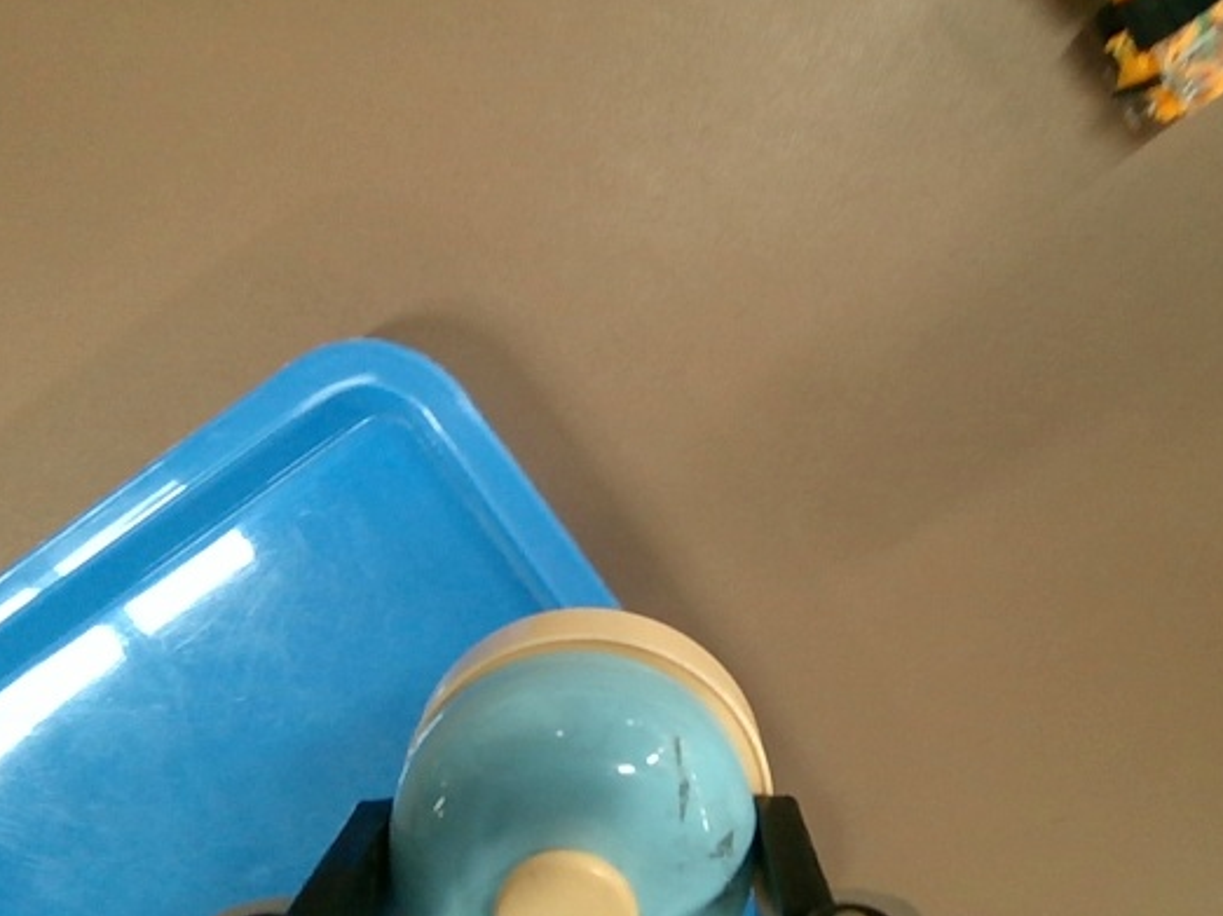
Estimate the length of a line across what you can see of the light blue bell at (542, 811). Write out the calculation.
Actual span ≈ 5.5 cm
Opposite edges: (399, 783), (751, 852)
Span in pixels = sqrt((751 - 399)^2 + (852 - 783)^2) = 359 px
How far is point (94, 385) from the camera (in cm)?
29.7
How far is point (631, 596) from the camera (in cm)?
32.0
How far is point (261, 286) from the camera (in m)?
0.29
